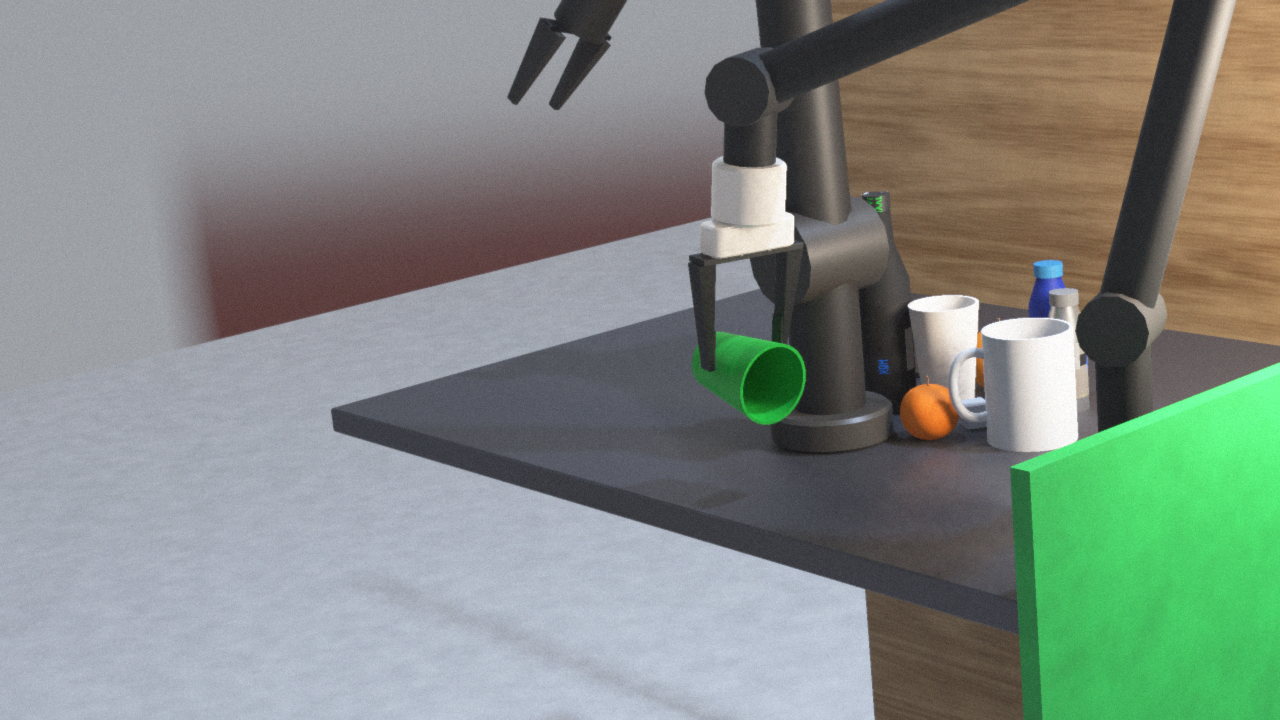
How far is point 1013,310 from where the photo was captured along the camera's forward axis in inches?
104.45

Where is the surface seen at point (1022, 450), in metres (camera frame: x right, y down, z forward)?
(0.378, 0.089, 2.079)

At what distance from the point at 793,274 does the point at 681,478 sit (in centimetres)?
24.5

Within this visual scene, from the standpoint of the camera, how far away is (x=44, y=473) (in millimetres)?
5453

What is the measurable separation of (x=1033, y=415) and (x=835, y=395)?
0.202 m

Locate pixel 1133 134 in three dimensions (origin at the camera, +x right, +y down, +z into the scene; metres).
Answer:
(0.604, -0.276, 2.575)

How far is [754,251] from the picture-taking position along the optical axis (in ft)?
6.423

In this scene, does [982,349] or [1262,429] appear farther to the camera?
[982,349]

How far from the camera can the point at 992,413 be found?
2.094 meters

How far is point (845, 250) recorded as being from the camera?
82.65 inches

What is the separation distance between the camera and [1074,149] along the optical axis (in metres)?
2.652

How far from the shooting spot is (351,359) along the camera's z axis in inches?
250.77

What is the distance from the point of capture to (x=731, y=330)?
2693mm

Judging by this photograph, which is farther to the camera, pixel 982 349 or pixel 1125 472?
pixel 982 349

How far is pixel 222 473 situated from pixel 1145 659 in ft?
12.549

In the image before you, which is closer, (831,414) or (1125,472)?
(1125,472)

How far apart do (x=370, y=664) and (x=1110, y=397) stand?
2367mm
